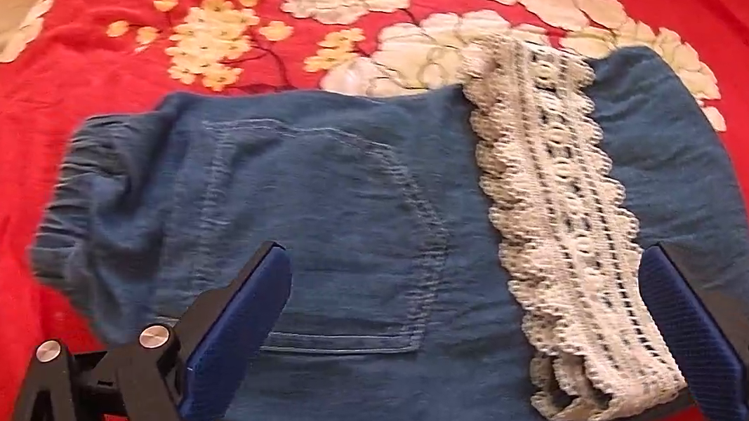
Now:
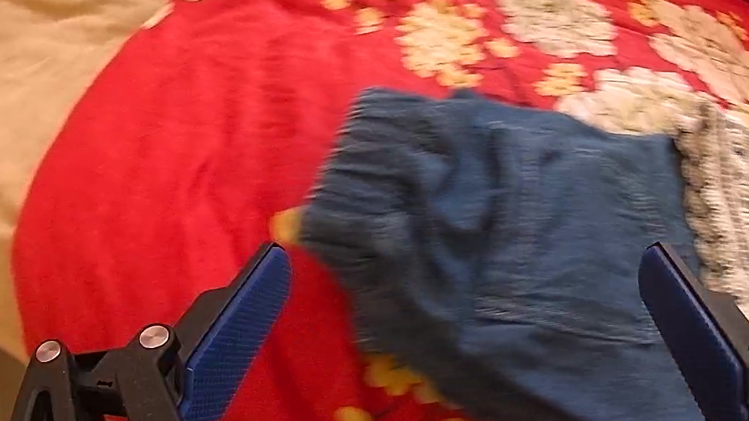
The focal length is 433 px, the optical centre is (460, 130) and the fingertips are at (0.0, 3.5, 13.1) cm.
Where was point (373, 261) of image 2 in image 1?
[75, 289]
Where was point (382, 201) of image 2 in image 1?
[73, 230]
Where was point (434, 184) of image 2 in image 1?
[102, 207]
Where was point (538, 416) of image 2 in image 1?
out of view
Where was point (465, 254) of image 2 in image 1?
[134, 274]
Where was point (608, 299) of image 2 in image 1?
[322, 305]
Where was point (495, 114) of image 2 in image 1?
[212, 112]
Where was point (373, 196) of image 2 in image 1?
[68, 226]
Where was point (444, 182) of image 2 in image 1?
[119, 202]
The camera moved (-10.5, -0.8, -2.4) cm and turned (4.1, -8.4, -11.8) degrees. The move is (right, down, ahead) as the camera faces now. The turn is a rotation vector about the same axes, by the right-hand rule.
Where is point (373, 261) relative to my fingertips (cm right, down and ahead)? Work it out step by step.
In image 1: (75, 289)
Lens distortion: too large to triangulate
Depth by eye ≈ 14.3 cm
Right of the camera ≈ -3.0 cm
Down from the camera ≈ 4.5 cm
From the fingertips = (right, down, depth) - fingertips = (-3.0, 4.5, 14.3) - (0.0, 3.5, 13.1) = (-3.0, 1.0, 1.2) cm
Would the fingertips close on that exact spot? maybe
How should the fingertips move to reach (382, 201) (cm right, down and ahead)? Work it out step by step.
In image 1: (73, 230)
Lens distortion: too large to triangulate
Depth by eye ≈ 15.1 cm
Right of the camera = (x - centre x) · depth / focal length = (382 - 460) · 15.1 / 433 = -2.7 cm
Down from the camera = (y - centre y) · depth / focal length = (201 - 130) · 15.1 / 433 = 2.5 cm
From the fingertips = (right, down, depth) - fingertips = (-2.7, 2.5, 15.1) - (0.0, 3.5, 13.1) = (-2.7, -1.0, 2.0) cm
Would the fingertips close on that exact spot? no
